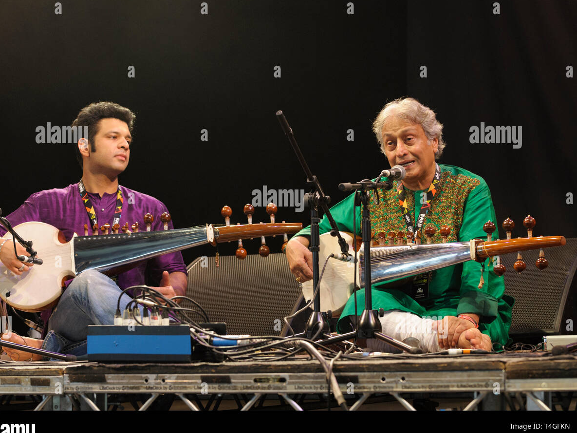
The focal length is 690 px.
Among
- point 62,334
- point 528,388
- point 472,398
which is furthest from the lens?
point 472,398

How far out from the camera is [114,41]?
15.1 feet

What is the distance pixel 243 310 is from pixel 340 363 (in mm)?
2202

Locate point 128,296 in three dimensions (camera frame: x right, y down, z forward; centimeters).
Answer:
(-63, 31, 271)

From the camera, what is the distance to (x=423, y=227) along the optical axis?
3138 millimetres

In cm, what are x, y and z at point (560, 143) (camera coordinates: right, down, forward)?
(153, -41, 392)

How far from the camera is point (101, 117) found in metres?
3.70

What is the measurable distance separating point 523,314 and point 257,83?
2.21 metres

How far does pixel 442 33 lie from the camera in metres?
4.38

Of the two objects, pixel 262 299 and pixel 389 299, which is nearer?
pixel 389 299

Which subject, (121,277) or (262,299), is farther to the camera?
(262,299)

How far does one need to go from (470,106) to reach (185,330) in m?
2.79

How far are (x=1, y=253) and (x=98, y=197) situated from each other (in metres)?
0.62

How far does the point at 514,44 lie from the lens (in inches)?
161

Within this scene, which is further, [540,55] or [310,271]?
[540,55]

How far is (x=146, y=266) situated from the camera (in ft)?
11.6

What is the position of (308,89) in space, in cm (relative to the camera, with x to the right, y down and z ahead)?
(13, -83, 457)

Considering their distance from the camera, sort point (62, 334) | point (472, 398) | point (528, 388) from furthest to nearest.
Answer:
point (472, 398) → point (62, 334) → point (528, 388)

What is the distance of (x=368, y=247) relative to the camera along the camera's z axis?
2287 mm

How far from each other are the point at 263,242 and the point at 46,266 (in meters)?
1.02

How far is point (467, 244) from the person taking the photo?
277cm

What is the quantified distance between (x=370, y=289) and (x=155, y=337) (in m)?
0.70

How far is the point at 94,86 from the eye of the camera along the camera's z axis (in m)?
4.59
